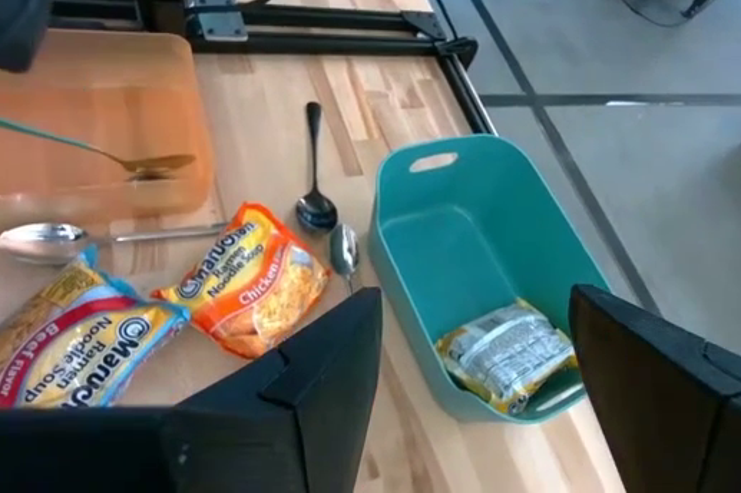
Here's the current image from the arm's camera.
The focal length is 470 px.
From the end effector fingertips to the silver packet at (505, 353) it is 34.7 cm.
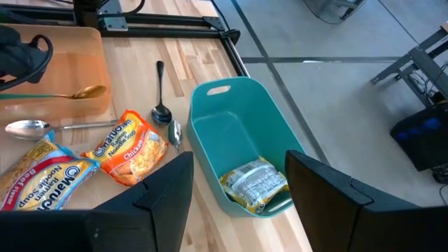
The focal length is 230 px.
From the end effector fingertips to the dark spoon at (161, 108) it is 43.6 cm.
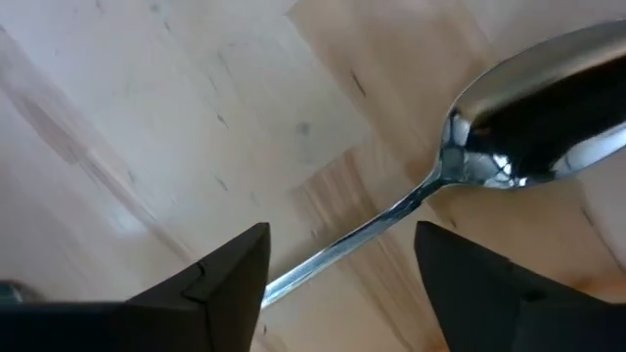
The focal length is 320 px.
From the end effector fingertips to the metal spoon at (469, 176) it is 4.4 cm.
